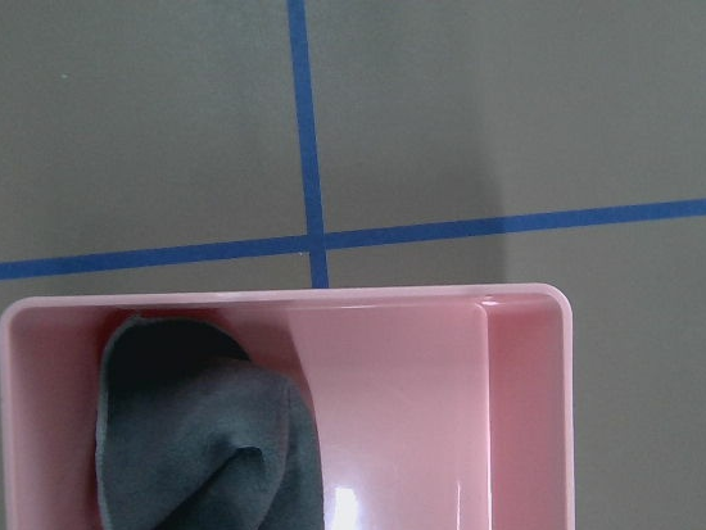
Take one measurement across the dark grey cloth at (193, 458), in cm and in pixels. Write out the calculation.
Actual size ≈ 12.3 cm
Endpoints: (96, 450), (320, 469)
Size in the image = √((320 - 96)² + (469 - 450)²) = 225 px
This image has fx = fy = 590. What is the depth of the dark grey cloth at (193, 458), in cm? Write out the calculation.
Depth = focal length · actual size / size in the image = 590 · 12.3 / 225 = 32.3 cm
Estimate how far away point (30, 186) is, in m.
0.345
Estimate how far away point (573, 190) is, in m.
0.359
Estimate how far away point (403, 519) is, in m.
0.360
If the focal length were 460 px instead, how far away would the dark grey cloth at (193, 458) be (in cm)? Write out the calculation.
Depth = focal length · actual size / size in the image = 460 · 12.3 / 225 = 25.1 cm
